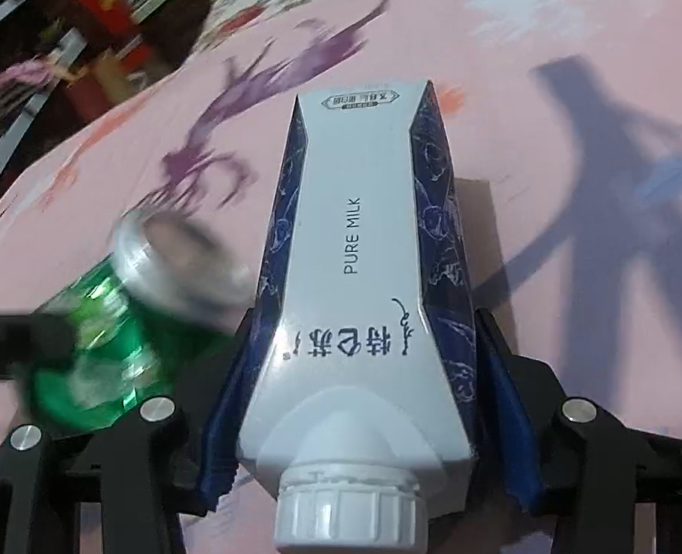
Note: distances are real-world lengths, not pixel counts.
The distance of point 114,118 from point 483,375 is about 55.1 cm.
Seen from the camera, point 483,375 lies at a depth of 10.1 cm.
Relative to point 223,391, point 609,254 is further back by 3.3 cm.
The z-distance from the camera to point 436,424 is 8.0 cm.
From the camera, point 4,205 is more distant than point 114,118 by 10.4 cm.
